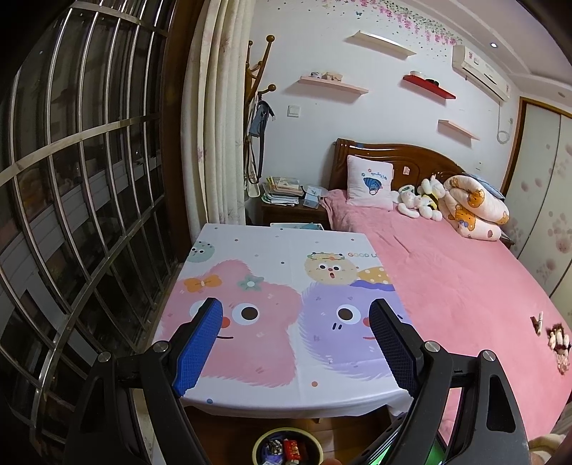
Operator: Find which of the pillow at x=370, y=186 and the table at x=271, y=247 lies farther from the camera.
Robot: The pillow.
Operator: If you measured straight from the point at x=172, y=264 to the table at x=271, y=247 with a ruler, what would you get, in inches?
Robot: Approximately 25.6 inches.
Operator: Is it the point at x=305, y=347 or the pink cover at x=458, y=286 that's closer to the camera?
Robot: The point at x=305, y=347.
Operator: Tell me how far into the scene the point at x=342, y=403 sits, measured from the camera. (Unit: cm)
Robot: Approximately 34.3 centimeters.
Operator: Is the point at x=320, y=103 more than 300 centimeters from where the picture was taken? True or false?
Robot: False.
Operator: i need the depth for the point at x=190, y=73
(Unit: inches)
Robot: Approximately 23.5 inches.
